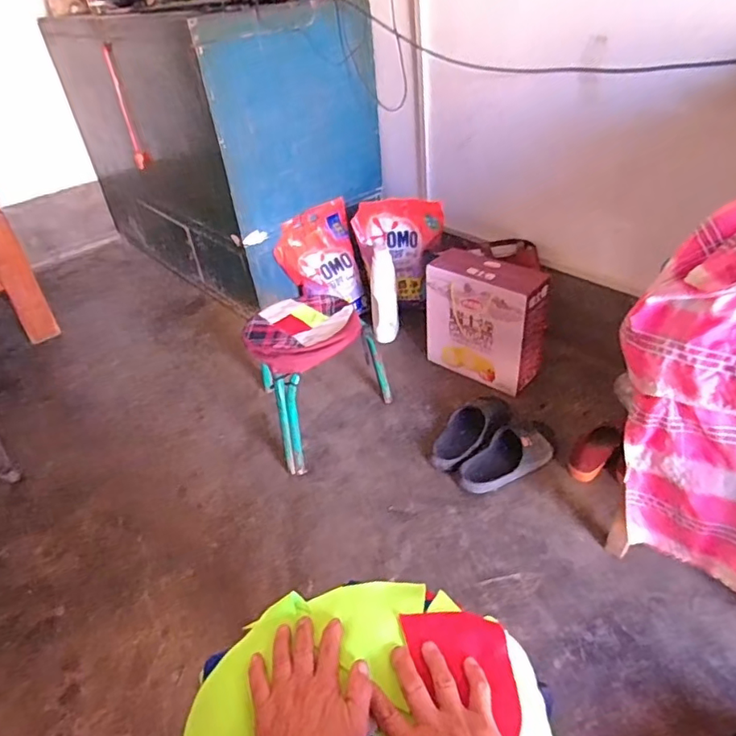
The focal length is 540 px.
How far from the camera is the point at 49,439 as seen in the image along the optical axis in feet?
4.698

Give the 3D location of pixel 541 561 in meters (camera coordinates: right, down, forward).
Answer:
(0.336, 0.375, 1.051)

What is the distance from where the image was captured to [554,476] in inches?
47.56

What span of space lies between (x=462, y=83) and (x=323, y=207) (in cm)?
52.6

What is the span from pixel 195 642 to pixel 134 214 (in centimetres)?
177.6

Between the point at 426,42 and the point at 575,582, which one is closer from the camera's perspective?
the point at 575,582

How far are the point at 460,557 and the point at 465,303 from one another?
62.3cm

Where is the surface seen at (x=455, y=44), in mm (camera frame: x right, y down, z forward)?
(222, -822, 1379)

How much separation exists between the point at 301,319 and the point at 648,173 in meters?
0.862

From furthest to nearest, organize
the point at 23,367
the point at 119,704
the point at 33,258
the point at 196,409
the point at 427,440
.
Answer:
the point at 33,258 > the point at 23,367 > the point at 196,409 > the point at 427,440 > the point at 119,704

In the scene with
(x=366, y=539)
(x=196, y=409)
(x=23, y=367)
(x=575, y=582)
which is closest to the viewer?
(x=575, y=582)

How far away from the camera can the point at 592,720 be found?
84.0 centimetres

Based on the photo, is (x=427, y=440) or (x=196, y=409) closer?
(x=427, y=440)

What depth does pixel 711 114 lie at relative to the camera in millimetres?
1047

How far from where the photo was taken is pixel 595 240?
1.432 metres

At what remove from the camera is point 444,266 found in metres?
1.443

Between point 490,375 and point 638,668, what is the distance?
734mm

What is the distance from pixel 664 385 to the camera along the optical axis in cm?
79.2

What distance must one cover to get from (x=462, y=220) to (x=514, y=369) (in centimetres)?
55.1

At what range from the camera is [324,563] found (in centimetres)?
111.0

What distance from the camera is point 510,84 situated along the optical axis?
4.468 ft

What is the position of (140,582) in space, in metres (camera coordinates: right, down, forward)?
(-0.454, 0.428, 1.082)
